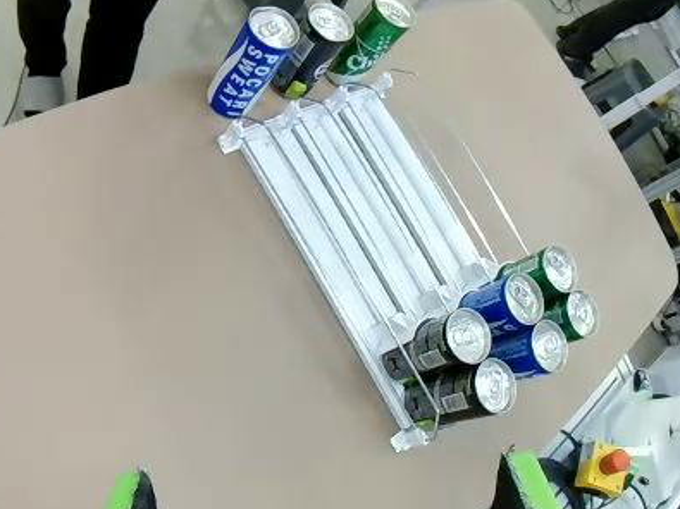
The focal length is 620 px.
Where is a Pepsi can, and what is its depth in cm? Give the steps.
Pixel: (267, 36)
Edges: (230, 50), (274, 75)
Span in the image = √((274 − 230)² + (75 − 50)²) = 51 px
True span ≈ 4.9 cm
Distance = focal length × true span / span in the image = 620 × 4.9 / 51 = 59.6 cm
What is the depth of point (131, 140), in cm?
60.2
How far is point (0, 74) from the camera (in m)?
1.472
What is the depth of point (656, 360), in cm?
226.0
